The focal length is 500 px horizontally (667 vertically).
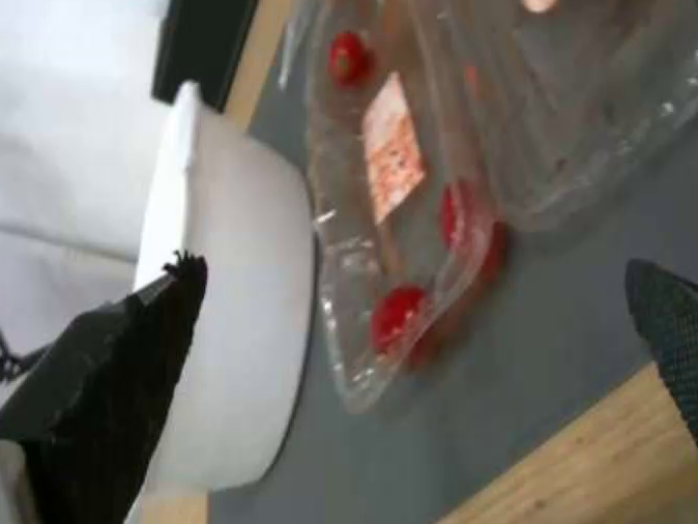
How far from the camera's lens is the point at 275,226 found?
0.334m

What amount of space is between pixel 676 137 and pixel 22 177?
39.98 inches

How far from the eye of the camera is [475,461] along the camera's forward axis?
18.7cm

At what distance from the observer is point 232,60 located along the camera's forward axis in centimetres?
70.8

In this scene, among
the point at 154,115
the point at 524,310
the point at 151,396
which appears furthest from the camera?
the point at 154,115

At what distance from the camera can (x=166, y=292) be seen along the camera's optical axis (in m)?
0.110

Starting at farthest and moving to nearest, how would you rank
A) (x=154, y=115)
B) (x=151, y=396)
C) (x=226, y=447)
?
(x=154, y=115) > (x=226, y=447) > (x=151, y=396)

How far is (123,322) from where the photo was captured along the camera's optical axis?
0.097 metres

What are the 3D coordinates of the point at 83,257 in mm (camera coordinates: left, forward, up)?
(521, 1016, 6)

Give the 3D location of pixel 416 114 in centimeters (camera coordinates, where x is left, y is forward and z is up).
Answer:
(-3.4, 25.3, 5.6)

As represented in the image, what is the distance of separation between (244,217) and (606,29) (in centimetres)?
22.0

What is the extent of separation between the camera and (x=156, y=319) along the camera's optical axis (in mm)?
105

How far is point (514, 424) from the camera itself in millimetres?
174

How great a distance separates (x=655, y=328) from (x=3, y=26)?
0.892m

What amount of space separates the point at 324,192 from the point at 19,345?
1039mm

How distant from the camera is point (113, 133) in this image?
2.878ft

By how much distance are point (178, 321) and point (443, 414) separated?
0.410 ft

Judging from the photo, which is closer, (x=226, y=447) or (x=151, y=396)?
(x=151, y=396)

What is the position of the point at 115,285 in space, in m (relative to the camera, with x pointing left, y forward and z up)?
(0.475, 1.051, -0.036)

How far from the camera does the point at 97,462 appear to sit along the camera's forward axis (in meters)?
0.084

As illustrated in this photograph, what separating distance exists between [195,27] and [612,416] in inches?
25.86

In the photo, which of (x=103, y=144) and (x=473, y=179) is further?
(x=103, y=144)
